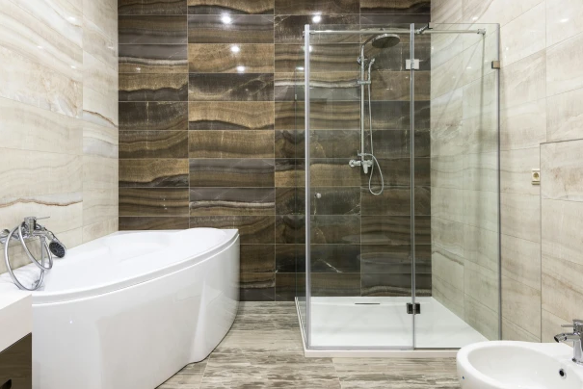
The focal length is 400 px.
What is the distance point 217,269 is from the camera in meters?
2.55

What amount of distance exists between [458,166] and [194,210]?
80.7 inches

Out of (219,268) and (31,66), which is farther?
(219,268)

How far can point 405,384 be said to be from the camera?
7.09 feet

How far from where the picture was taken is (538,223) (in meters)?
2.06

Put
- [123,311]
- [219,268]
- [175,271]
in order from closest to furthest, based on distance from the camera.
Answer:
[123,311], [175,271], [219,268]

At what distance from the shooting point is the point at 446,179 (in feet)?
8.20

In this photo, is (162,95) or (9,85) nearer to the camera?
(9,85)

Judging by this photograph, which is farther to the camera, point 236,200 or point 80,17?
point 236,200

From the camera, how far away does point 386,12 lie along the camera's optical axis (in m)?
3.32

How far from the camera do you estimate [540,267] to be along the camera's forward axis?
2.07 m

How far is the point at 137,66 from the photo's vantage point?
3.25m

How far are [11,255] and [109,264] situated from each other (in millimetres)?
662

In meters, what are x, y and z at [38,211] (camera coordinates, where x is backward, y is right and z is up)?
(-2.17, -1.41, -0.09)

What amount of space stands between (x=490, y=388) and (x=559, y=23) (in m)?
1.60

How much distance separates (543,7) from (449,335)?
190 centimetres

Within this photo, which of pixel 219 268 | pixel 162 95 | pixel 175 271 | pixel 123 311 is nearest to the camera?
pixel 123 311

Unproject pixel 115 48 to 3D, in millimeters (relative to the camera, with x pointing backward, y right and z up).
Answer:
(-3171, -1446, 1196)

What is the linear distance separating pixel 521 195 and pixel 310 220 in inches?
45.8

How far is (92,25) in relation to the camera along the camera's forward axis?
109 inches

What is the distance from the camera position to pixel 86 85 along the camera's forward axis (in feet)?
8.83

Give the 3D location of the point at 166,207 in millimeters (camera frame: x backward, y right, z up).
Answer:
(-3344, -1058, -107)

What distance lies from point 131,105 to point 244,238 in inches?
57.5
